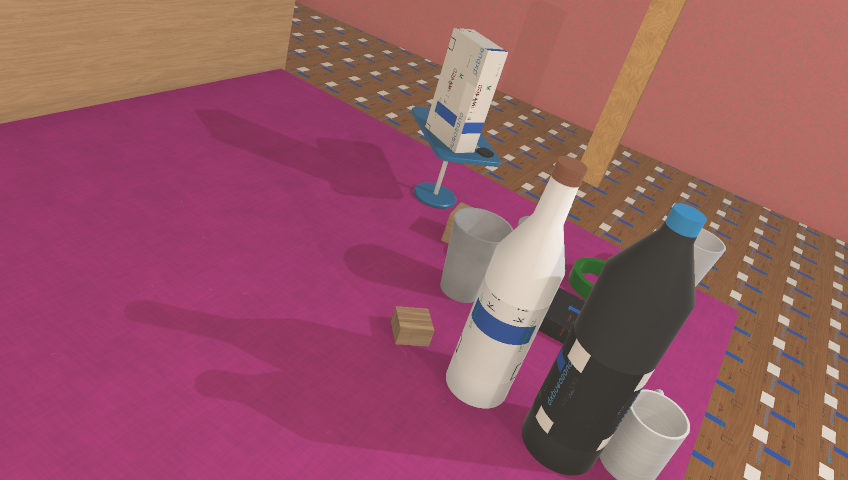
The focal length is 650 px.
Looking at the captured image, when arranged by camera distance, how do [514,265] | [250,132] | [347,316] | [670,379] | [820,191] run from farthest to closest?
[820,191], [250,132], [670,379], [347,316], [514,265]

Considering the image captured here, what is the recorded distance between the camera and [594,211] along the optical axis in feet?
9.067

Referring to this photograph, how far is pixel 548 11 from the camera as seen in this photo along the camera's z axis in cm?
345.6

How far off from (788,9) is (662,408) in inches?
115.29

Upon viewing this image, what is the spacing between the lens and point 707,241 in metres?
1.053

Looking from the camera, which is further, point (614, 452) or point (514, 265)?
point (614, 452)

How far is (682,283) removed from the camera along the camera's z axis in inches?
22.49

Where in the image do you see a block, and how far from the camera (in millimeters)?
(412, 326), 786 millimeters

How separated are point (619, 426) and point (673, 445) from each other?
2.23 inches

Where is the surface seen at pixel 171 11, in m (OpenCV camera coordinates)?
(-0.433, -0.392, 1.112)

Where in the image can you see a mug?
(642,444)

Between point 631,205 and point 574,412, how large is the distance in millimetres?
2420

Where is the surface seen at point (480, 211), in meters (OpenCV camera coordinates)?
(0.078, -0.039, 0.895)

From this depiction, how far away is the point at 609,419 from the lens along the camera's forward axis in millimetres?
648

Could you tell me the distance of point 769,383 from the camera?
2.064m

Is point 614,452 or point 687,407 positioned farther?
point 687,407

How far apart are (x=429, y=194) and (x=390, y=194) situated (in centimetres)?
6.9

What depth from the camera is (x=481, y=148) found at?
1027 millimetres

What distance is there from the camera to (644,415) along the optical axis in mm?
734
